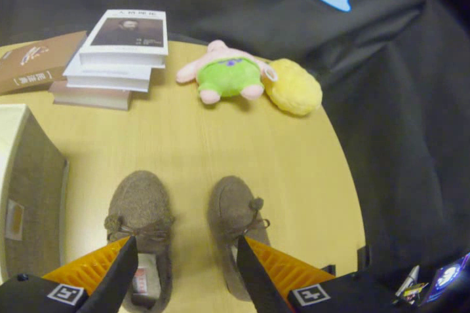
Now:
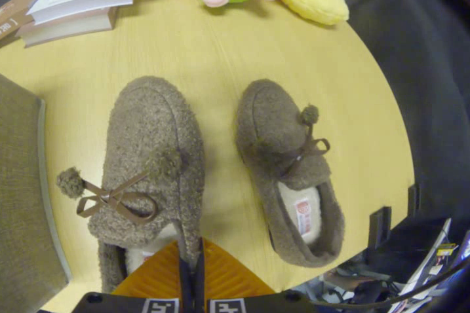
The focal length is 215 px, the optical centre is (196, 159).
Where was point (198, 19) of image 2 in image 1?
[194, 111]
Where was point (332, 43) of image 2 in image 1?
[299, 133]
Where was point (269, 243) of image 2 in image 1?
[224, 288]
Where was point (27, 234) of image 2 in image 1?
[48, 258]
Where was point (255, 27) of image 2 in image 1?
[237, 121]
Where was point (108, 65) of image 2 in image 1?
[122, 143]
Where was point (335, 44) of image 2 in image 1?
[301, 135]
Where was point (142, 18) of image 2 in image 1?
[152, 103]
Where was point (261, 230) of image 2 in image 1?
[220, 275]
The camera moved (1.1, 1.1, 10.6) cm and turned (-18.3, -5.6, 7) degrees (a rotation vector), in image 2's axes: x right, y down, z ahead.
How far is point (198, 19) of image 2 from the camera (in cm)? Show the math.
In image 1: (194, 111)
Lens distortion: too large to triangulate
Depth by eye ≈ 27.7 cm
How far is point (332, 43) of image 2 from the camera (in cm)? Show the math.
In image 1: (299, 133)
Lens distortion: too large to triangulate
Depth by eye ≈ 30.6 cm
